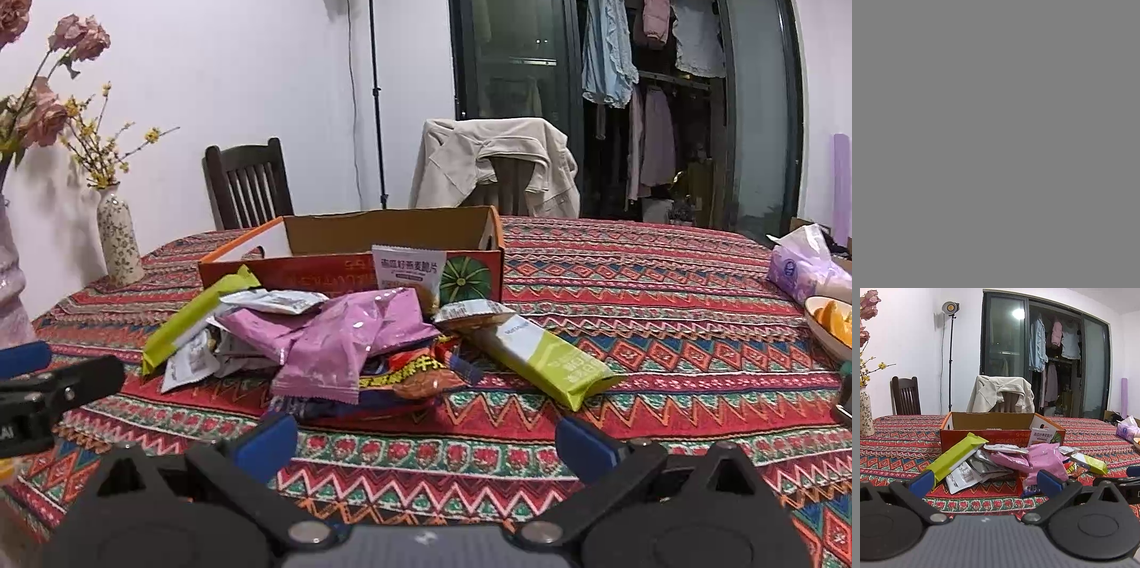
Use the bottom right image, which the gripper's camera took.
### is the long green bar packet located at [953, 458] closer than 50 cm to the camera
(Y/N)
Y

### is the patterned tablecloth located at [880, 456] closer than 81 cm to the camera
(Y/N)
Y

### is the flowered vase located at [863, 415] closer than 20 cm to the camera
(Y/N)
N

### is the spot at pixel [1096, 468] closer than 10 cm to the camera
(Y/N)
N

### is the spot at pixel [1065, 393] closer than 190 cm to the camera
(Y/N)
N

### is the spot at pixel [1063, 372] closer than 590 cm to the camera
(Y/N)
Y

